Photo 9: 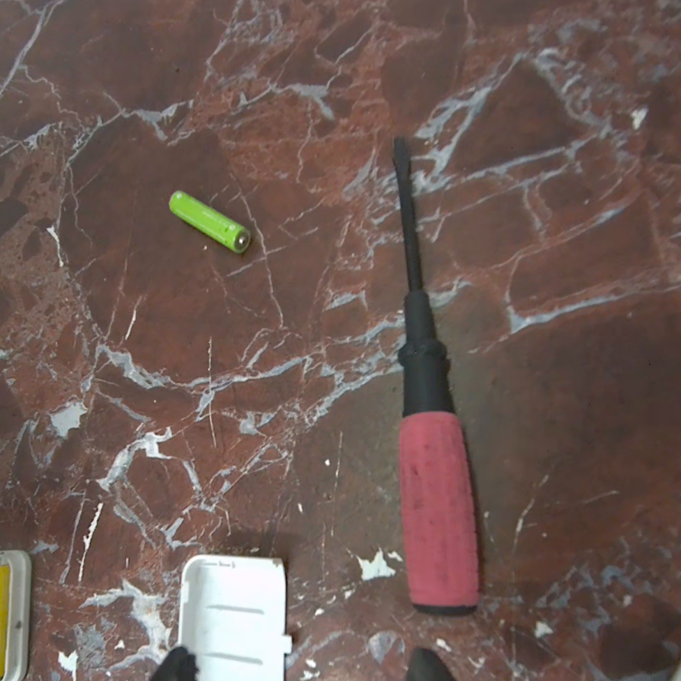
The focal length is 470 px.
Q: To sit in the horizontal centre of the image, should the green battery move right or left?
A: Right.
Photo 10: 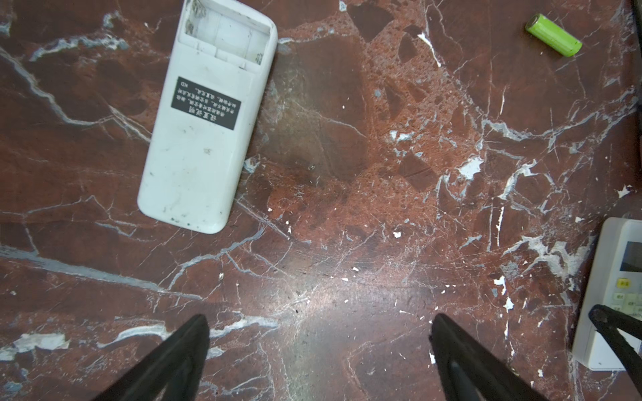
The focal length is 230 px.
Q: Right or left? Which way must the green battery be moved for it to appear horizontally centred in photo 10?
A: Left.
